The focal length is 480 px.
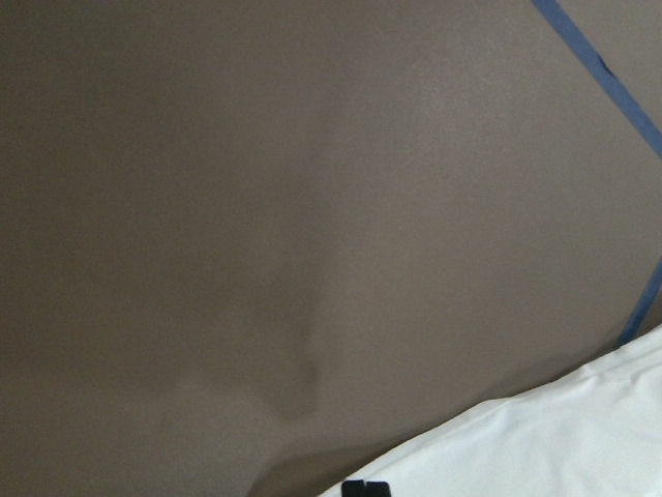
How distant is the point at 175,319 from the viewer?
0.164 meters

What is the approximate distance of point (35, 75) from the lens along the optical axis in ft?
0.474

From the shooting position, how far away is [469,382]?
21.1 cm

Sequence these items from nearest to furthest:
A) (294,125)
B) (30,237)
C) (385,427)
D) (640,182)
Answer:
(30,237) < (294,125) < (385,427) < (640,182)

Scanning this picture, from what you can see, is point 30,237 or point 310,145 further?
point 310,145

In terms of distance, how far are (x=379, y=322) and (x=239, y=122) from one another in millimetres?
93

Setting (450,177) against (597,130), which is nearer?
(450,177)

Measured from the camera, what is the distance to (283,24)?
169mm

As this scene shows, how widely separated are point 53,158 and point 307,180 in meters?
0.083

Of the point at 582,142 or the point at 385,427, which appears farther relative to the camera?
the point at 582,142

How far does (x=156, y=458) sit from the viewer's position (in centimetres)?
16.5

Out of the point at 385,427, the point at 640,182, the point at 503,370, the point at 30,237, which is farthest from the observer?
the point at 640,182

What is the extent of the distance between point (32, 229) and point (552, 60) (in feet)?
0.707

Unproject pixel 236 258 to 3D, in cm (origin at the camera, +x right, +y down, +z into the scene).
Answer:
(-3.4, 0.2, 17.0)

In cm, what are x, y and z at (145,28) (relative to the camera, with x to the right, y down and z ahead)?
(-6.0, -7.1, 15.4)

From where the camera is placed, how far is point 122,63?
6.01 inches

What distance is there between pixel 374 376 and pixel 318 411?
0.087ft

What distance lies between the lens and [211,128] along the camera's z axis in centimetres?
16.4

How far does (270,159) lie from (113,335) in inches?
3.13

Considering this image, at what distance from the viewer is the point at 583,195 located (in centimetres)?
22.7

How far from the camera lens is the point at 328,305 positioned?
7.26 inches

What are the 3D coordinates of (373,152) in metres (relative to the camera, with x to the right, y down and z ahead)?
(0.016, -0.038, 0.186)

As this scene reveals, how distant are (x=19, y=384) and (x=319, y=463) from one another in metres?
0.108
